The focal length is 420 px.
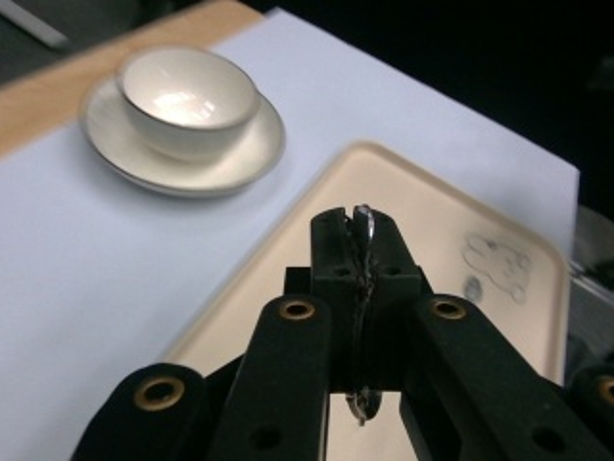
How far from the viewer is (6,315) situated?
0.893 ft

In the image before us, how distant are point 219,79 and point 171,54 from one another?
0.047 m

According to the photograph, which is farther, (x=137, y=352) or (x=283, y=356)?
(x=137, y=352)

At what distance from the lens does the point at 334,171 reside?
436mm

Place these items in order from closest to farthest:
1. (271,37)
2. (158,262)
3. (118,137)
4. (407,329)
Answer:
(407,329) → (158,262) → (118,137) → (271,37)

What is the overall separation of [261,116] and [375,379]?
38.2cm

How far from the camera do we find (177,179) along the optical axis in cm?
36.3

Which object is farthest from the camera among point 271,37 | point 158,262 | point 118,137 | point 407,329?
point 271,37

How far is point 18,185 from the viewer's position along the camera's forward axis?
0.335m

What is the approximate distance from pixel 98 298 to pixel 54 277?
0.116 feet

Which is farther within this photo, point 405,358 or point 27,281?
point 27,281

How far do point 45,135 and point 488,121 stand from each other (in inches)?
21.58

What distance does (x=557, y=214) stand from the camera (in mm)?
503

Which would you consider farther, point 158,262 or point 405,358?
point 158,262

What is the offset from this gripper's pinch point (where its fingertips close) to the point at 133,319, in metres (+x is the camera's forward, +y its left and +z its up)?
(0.179, 0.132, -0.055)

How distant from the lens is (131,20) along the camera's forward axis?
5.390 feet

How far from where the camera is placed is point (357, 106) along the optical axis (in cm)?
53.5

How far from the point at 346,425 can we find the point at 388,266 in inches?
9.22

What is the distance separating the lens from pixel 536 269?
16.87 inches

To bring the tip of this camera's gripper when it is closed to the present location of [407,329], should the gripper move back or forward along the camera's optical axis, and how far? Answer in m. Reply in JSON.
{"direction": "back", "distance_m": 0.036}

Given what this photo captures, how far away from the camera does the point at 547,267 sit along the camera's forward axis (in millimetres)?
435

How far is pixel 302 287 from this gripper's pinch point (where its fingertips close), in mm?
23

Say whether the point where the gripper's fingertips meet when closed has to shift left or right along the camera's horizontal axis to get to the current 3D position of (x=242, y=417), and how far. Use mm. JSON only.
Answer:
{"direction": "left", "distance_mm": 18}

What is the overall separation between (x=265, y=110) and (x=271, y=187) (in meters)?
0.086

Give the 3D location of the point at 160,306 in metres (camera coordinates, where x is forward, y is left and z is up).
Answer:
(0.304, 0.107, -0.055)

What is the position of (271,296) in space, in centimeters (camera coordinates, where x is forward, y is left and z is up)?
(33.0, 2.8, -5.2)

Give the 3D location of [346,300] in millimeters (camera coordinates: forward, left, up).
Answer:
(83, -8, -14)
